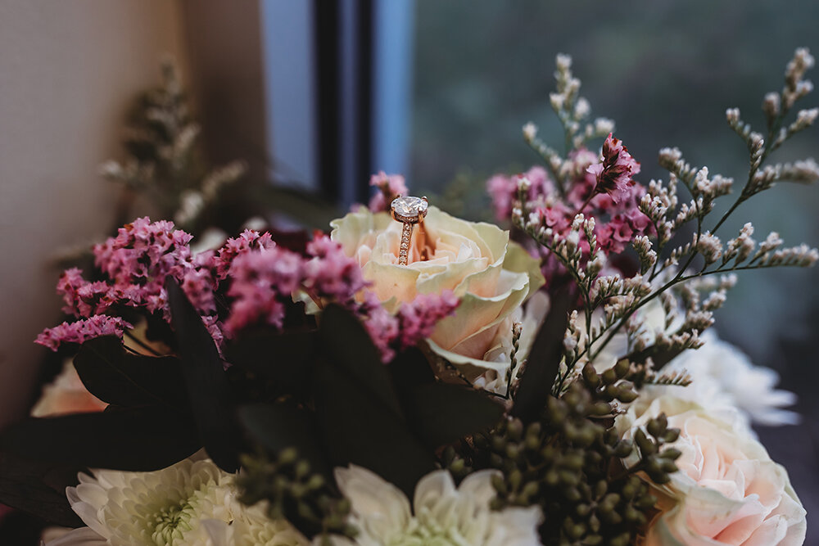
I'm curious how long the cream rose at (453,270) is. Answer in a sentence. That's around 5.6 centimetres.
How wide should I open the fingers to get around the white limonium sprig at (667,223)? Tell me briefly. 7.4 centimetres
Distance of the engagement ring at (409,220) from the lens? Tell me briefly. 19.6 centimetres from the camera.
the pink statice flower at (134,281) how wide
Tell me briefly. 5.2 centimetres
